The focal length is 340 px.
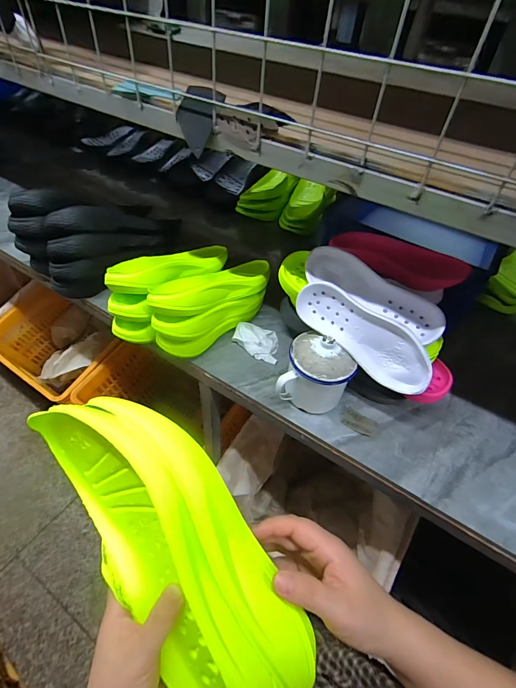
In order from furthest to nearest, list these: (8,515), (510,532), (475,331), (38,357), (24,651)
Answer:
(38,357) → (8,515) → (24,651) → (475,331) → (510,532)

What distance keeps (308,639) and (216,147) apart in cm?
54.1

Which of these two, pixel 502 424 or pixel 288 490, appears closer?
pixel 502 424

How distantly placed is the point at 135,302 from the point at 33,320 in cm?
104.5

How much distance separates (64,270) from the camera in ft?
2.23

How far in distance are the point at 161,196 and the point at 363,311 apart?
95.8 cm

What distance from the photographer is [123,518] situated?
292mm

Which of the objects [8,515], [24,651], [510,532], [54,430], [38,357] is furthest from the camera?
[38,357]

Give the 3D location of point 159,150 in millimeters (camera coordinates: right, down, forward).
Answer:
(-364, -716, 1261)

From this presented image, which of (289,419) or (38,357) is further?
(38,357)

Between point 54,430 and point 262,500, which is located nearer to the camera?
point 54,430

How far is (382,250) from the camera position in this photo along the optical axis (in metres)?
0.65

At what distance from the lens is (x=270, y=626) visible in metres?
0.25

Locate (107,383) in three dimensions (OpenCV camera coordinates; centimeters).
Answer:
(-51.6, 13.6, 117.0)

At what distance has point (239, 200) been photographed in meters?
1.01

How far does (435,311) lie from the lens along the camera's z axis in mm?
516

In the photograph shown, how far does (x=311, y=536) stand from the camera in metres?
0.28

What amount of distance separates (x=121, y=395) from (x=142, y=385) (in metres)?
0.13

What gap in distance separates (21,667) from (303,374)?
4.383ft

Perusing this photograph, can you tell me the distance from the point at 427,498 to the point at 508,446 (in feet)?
0.64

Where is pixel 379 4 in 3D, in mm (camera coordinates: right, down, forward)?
(633, -1763, 1771)

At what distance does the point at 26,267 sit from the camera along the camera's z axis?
80.1 centimetres

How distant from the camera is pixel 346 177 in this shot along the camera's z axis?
0.39 m
